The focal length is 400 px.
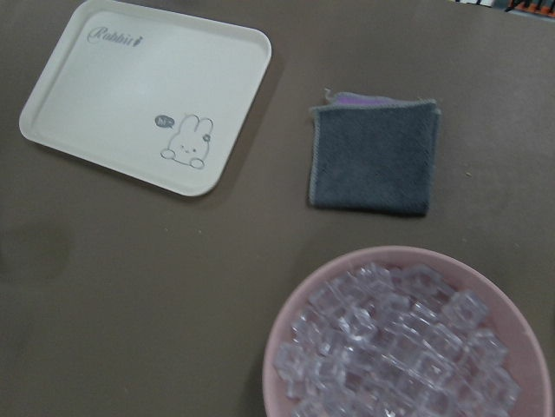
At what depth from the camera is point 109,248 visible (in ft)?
1.55

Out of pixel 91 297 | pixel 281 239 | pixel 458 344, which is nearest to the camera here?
pixel 458 344

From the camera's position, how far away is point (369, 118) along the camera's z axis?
0.43 metres

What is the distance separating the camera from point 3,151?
543mm

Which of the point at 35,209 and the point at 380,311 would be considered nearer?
the point at 380,311

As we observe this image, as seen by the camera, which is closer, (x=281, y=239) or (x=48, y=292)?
(x=281, y=239)

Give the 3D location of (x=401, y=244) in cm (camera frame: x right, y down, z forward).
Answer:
(12.3, 3.8, 40.4)

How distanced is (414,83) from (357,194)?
0.14 metres

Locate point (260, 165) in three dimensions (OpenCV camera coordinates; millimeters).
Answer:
(-21, -48, 458)

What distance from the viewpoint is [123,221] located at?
1.570 ft

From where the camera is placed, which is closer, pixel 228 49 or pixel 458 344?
pixel 458 344

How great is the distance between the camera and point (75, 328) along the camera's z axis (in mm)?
458

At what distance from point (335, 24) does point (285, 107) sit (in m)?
0.12

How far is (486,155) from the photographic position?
0.41 m

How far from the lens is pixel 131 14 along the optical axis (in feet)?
1.81

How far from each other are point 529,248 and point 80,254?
1.596 ft

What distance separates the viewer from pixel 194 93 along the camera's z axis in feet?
1.64

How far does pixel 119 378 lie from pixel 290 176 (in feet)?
0.94

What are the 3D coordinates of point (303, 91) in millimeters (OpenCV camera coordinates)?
(30, -135, 468)

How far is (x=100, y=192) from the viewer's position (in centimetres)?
49.5

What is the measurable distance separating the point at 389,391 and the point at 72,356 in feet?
1.13

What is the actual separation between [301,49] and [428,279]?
0.31m

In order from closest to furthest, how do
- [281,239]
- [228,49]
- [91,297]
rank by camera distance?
1. [281,239]
2. [91,297]
3. [228,49]
